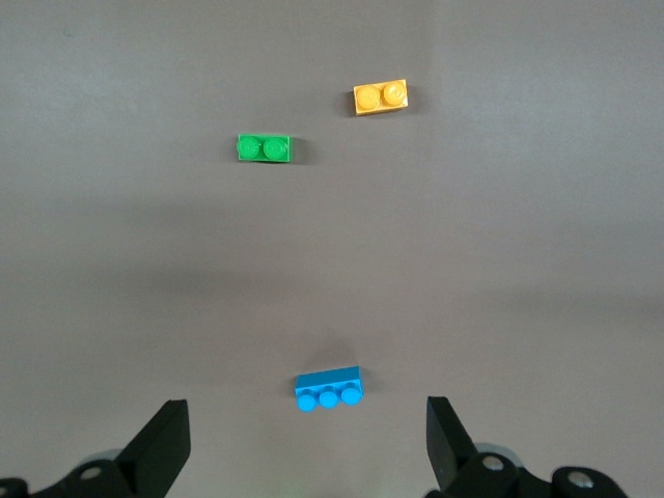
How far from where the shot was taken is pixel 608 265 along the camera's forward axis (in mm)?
563

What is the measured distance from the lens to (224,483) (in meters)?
0.681

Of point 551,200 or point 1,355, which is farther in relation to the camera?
point 1,355

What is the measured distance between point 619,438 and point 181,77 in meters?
0.846

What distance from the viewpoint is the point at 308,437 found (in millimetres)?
651

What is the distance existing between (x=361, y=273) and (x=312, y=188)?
0.138 metres

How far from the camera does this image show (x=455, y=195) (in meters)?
0.543

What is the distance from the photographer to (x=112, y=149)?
1.758ft

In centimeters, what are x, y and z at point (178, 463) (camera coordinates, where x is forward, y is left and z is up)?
(14.2, 5.6, -7.5)

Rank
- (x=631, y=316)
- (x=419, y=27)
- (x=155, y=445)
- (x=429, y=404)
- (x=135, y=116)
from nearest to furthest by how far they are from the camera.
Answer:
(x=155, y=445), (x=429, y=404), (x=419, y=27), (x=135, y=116), (x=631, y=316)

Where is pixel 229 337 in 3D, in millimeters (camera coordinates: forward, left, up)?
(605, 159, -127)

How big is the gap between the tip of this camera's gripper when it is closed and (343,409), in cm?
50.6

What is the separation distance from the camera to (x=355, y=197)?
1.793 feet

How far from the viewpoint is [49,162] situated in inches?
21.30

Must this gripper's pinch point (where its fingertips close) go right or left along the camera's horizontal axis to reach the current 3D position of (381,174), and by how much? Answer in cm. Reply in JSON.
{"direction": "right", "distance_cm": 7.2}

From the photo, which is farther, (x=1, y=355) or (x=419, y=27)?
(x=1, y=355)

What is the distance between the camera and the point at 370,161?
53.4 centimetres

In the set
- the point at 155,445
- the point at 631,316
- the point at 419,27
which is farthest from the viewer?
the point at 631,316

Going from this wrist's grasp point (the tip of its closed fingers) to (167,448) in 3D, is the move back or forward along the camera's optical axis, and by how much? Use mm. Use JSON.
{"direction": "back", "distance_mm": 33}

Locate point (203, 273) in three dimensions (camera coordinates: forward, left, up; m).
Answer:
(0.579, 0.189, -0.029)

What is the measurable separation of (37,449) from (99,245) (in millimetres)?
386

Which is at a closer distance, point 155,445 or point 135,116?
point 155,445

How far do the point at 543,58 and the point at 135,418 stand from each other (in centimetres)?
78.9

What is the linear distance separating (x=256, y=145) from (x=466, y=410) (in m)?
0.505

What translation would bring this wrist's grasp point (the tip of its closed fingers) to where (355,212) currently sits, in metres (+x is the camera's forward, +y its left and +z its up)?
(0.387, -0.038, 0.119)

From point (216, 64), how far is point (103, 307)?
385mm

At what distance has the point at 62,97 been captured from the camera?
0.519 meters
